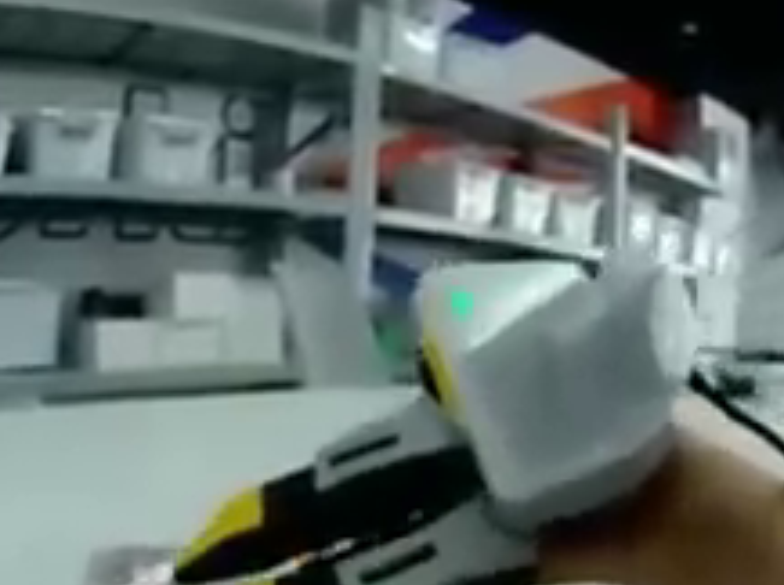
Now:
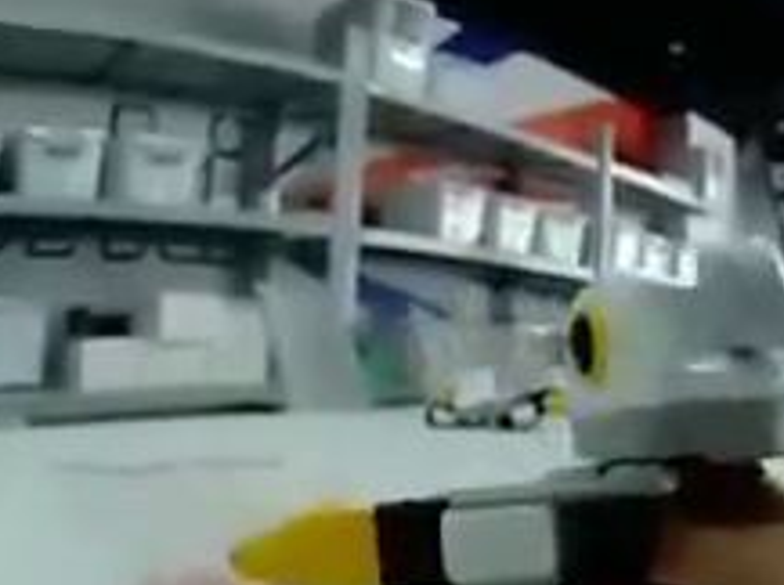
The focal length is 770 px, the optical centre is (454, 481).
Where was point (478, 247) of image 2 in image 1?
[492, 227]
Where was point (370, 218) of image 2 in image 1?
[384, 198]
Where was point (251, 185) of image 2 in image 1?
[264, 166]
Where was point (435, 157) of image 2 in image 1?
[448, 137]
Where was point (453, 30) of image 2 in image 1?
[466, 11]
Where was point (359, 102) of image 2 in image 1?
[373, 83]
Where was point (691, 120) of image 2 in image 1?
[704, 102]
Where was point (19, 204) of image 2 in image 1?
[32, 185]
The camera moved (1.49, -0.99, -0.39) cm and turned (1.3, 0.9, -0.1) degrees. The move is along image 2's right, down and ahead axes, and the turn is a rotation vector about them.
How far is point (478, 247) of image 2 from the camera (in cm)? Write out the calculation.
Same point in image 1: (492, 227)
Lens distortion: too large to triangulate
Depth by eye: about 309.9 cm
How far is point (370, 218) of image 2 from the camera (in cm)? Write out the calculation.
Same point in image 1: (384, 198)
Lens distortion: too large to triangulate
Depth by eye: about 309.9 cm
